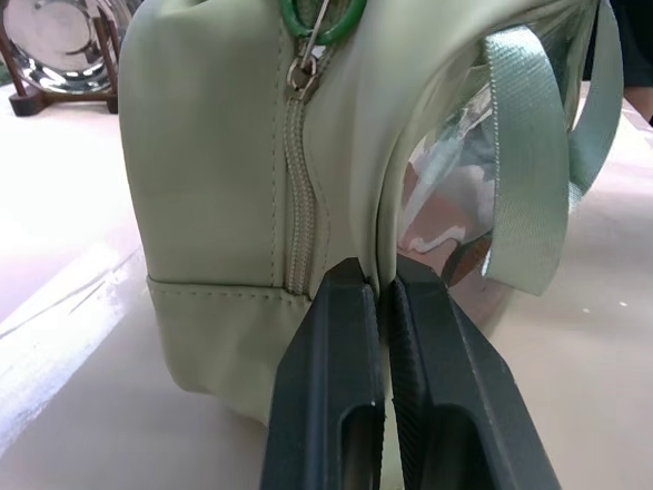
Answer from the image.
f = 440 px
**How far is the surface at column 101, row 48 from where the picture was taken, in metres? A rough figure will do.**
0.48 metres

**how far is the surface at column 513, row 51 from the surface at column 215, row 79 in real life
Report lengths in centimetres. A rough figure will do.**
7 centimetres

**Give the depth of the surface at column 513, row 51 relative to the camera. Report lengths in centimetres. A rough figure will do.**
9 centimetres

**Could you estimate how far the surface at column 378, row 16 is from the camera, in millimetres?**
83 millimetres

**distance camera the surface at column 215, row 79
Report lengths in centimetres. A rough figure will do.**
11 centimetres

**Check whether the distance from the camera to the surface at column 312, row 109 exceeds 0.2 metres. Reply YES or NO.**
NO

